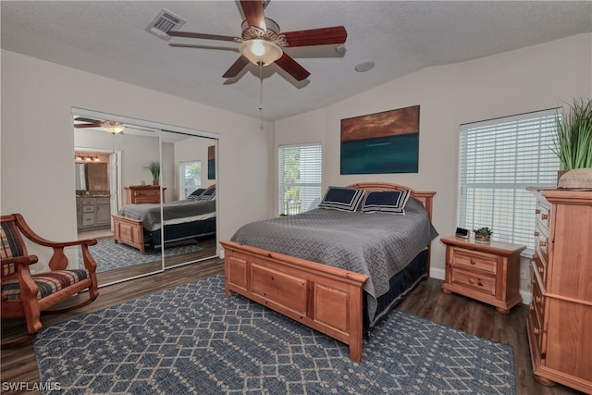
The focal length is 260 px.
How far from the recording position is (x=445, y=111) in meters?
3.34

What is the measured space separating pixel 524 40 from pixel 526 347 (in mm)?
2818

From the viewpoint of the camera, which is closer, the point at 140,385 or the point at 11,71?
the point at 140,385

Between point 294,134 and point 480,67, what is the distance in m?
2.94

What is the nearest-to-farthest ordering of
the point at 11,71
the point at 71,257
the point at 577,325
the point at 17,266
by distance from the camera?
1. the point at 577,325
2. the point at 17,266
3. the point at 11,71
4. the point at 71,257

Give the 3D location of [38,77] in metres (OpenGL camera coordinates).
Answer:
(-2.55, 1.19, -2.53)

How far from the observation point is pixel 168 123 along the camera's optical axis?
3.58 metres

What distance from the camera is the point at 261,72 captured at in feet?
10.4

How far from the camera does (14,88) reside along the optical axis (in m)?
2.40

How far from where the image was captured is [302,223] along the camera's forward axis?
110 inches

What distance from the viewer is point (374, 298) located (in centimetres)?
182

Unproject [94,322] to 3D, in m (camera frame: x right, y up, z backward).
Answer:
(-1.81, -1.12, -2.30)

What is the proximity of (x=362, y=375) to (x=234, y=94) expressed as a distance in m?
3.63

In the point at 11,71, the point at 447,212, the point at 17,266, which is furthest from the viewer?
the point at 447,212

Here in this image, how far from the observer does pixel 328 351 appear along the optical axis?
1.91 m

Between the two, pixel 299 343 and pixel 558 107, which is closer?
pixel 299 343

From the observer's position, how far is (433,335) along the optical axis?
2.12m

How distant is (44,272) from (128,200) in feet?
3.73

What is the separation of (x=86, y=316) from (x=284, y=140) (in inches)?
154

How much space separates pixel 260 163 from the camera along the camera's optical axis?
498 cm

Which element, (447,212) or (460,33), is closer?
(460,33)

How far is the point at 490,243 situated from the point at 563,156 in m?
1.09

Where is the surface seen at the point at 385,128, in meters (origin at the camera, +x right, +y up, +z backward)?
(1.35, 1.05, -3.87)
